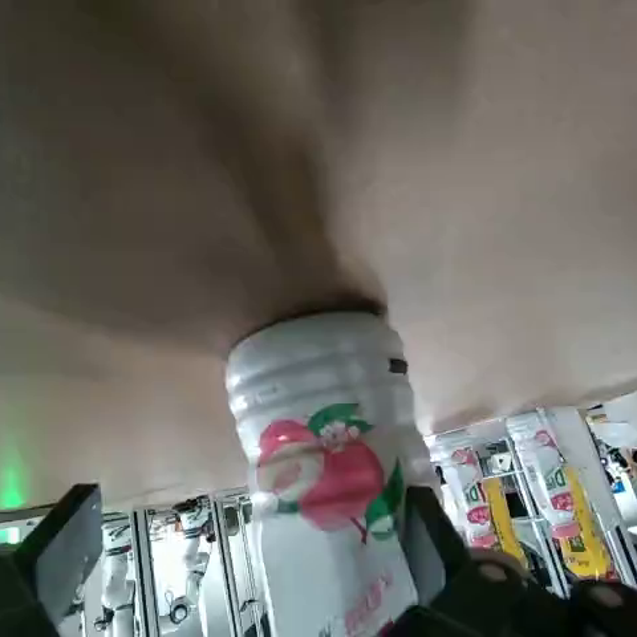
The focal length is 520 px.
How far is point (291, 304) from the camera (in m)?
0.156
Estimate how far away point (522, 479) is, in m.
0.875
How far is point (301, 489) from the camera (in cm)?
15.1
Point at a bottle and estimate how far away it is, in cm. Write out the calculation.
Pixel: (321, 404)
Edge pixels: (252, 491), (428, 459)
Apparent size = sqrt((428 - 252)**2 + (491 - 459)**2) = 179 px
True size ~ 5.7 cm
Depth = focal length * true size / apparent size = 520 * 5.7 / 179 = 16.6 cm
